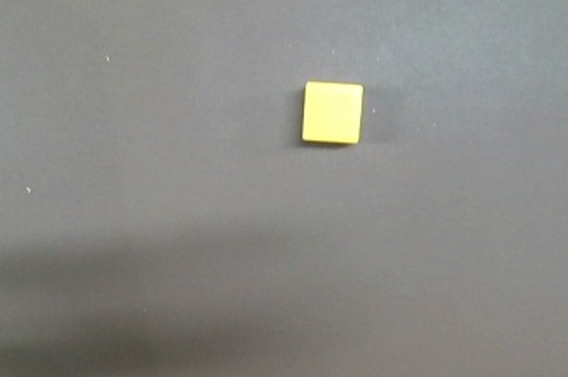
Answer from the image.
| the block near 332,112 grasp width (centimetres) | 5.7 |
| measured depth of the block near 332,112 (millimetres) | 562 |
